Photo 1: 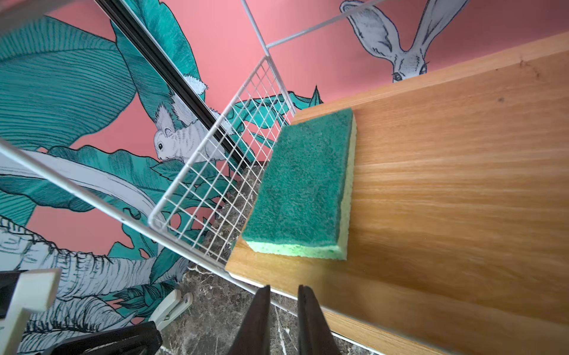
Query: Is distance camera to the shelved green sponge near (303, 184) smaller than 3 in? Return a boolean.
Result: false
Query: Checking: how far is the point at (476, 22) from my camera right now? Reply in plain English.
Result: Measured from the camera, the point at (476, 22) is 9.9 in away.
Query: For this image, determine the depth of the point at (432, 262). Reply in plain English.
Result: In this image, the depth of the point at (432, 262) is roughly 3.7 in.
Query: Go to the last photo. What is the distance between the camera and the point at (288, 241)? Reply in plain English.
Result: Looking through the camera, the point at (288, 241) is about 4.8 in away.
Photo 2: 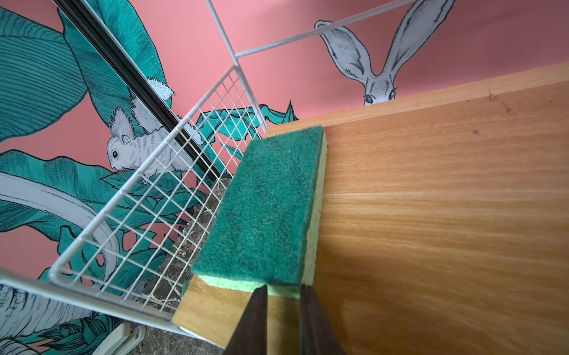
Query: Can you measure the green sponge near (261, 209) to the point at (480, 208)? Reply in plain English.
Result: The 3D distance between the green sponge near (261, 209) and the point at (480, 208) comes to 4.3 in.
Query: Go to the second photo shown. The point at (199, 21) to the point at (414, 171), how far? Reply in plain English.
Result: A straight line from the point at (199, 21) to the point at (414, 171) would be 16.6 in long.
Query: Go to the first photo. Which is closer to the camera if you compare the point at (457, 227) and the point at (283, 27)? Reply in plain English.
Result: Looking at the point at (457, 227) and the point at (283, 27), what sits nearer the lens is the point at (457, 227).
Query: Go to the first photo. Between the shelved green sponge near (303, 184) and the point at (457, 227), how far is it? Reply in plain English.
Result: The 3D distance between the point at (457, 227) and the shelved green sponge near (303, 184) comes to 3.3 in.
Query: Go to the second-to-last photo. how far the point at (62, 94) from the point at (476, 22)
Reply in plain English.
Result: distance from the point at (62, 94) to the point at (476, 22) is roughly 27.5 in
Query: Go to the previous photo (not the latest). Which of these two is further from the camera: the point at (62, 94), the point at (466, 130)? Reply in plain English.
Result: Between the point at (62, 94) and the point at (466, 130), the object deeper in the scene is the point at (62, 94).
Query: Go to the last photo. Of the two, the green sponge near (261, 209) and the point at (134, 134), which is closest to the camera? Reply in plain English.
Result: In the depth comparison of the green sponge near (261, 209) and the point at (134, 134), the closer one is the green sponge near (261, 209).
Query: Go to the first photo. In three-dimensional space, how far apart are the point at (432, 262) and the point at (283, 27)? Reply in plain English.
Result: The straight-line distance between the point at (432, 262) and the point at (283, 27) is 15.7 in.
